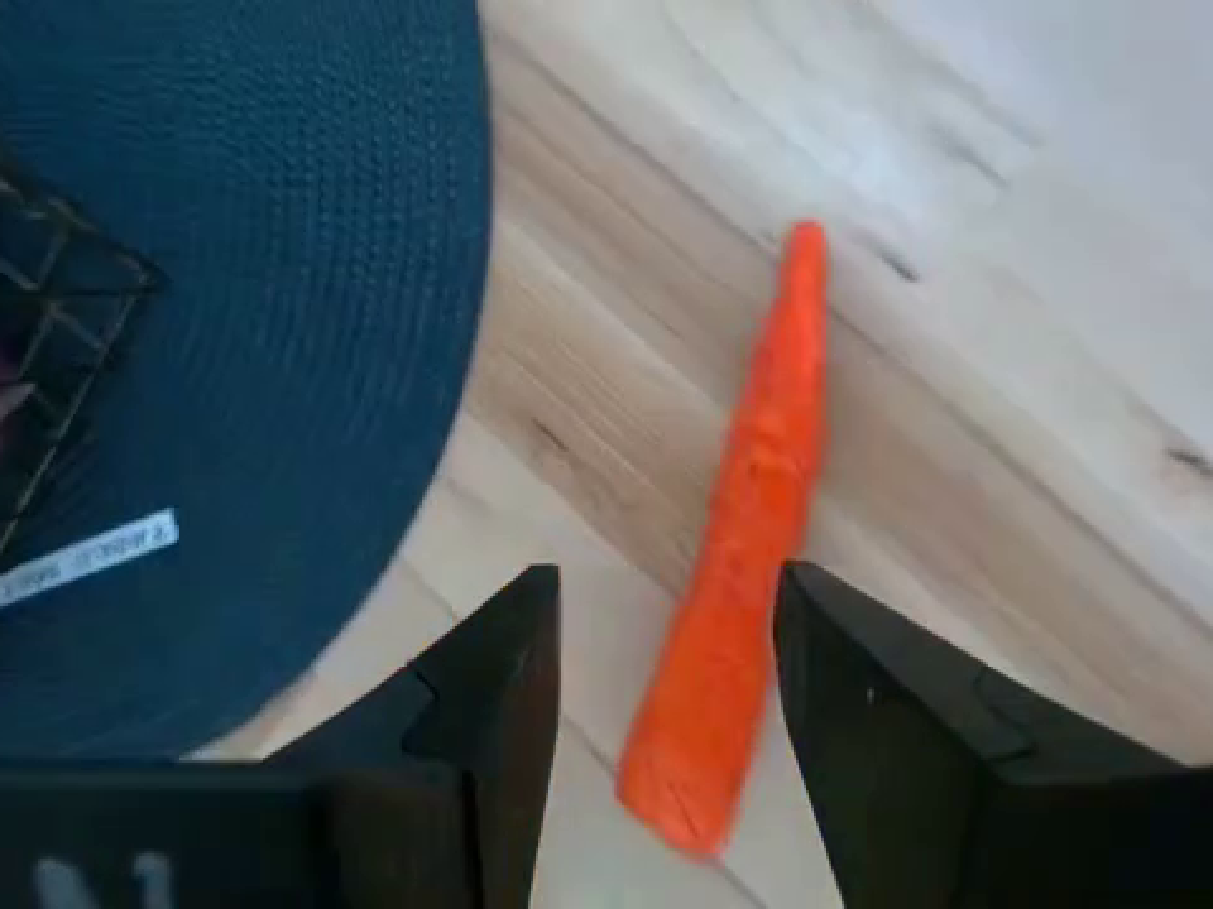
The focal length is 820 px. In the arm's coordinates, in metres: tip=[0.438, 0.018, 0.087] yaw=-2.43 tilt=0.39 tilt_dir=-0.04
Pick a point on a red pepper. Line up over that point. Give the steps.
Red pepper: pixel (759, 541)
Where the gripper would land: (739, 512)
Offset right in the picture ≈ 0.004 m
Offset up in the picture ≈ -0.006 m
Picture right, in the arm's axes = (cos(yaw), sin(yaw)) = (cos(-2.43), sin(-2.43)) = (-0.757, -0.653)
Picture up, in the arm's axes = (-sin(yaw), cos(yaw)) = (0.653, -0.757)
Move = offset right × picture right + offset up × picture up = 0.004 × (-0.757, -0.653) + (-0.006) × (0.653, -0.757) = (-0.007, 0.002) m
Goal = tip + move = (0.438, 0.018) + (-0.007, 0.002) = (0.431, 0.020) m
Distance to move = √((-0.007)² + 0.002²) = 0.007 m
Lined up before moving (within 0.02 m)? 0.007 < 0.02, so yes
